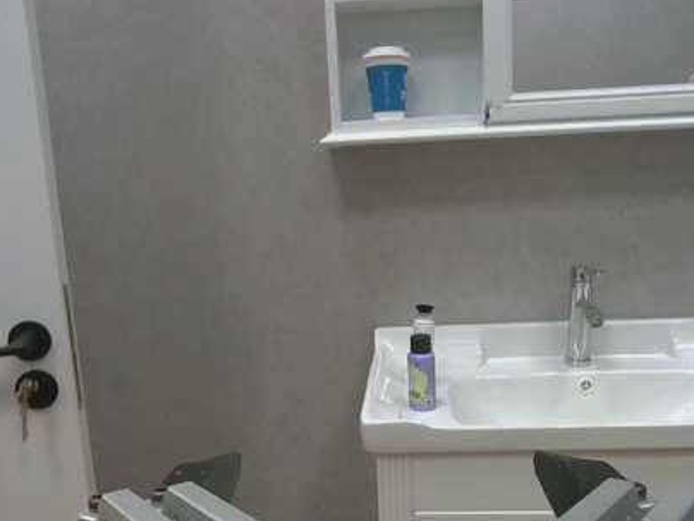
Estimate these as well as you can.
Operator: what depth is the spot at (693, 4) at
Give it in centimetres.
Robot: Around 120 centimetres.
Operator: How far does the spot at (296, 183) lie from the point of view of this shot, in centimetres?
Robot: About 138 centimetres from the camera.
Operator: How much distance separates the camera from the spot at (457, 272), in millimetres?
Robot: Depth: 1370 millimetres.
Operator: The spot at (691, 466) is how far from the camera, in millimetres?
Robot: Close to 913 millimetres.
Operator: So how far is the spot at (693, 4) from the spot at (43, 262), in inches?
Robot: It's about 45 inches.
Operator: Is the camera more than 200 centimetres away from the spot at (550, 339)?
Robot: No.
